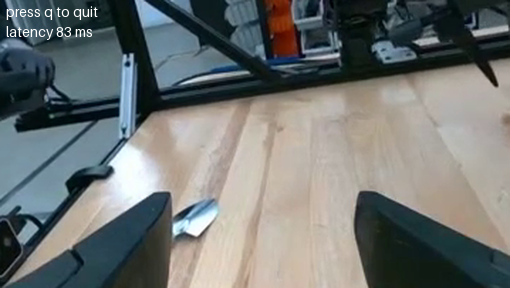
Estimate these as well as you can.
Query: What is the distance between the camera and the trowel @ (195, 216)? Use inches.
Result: 18.0
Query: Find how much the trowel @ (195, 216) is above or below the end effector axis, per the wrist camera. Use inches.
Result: down: 7.2
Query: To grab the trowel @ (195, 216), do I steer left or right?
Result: left
